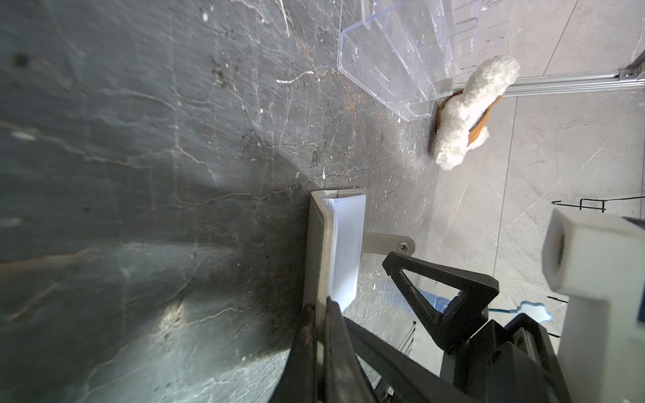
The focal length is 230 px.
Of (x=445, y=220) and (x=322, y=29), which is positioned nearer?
(x=322, y=29)

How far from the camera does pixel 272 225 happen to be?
0.399ft

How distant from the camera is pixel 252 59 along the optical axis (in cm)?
9.9

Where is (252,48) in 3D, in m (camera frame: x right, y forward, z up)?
(-0.030, 0.099, 0.059)

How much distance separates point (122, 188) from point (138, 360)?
0.183 ft

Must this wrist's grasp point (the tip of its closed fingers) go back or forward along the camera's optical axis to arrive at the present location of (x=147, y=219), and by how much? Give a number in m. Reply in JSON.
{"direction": "back", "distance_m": 0.021}

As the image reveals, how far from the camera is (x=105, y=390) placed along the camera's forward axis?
0.231ft

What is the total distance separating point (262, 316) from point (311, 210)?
6.2 centimetres

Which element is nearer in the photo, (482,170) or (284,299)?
(284,299)

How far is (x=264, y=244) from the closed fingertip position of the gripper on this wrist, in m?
0.046

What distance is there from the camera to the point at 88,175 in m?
0.061

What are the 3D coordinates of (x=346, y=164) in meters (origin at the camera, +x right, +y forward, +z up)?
(0.021, 0.187, 0.022)

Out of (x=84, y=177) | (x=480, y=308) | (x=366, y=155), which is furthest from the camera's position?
(x=366, y=155)

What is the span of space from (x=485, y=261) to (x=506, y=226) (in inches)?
4.43

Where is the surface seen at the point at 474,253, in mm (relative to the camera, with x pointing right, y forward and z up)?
(457, 674, -170)

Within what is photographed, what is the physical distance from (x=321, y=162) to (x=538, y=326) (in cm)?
15.6

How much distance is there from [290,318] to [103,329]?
97mm

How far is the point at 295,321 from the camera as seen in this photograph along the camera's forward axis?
0.495 feet

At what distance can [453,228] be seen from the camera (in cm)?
71.4

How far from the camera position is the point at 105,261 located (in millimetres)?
67

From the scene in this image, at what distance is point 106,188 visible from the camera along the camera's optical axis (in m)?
0.065

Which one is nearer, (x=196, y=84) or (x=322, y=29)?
(x=196, y=84)

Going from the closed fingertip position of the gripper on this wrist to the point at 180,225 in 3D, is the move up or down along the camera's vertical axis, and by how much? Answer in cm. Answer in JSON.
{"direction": "up", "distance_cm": 3.9}

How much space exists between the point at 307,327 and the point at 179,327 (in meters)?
0.051

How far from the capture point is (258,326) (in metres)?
0.122

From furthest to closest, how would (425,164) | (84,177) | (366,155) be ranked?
(425,164) → (366,155) → (84,177)

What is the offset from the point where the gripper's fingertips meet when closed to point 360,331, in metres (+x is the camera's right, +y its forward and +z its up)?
(0.019, 0.017, -0.014)
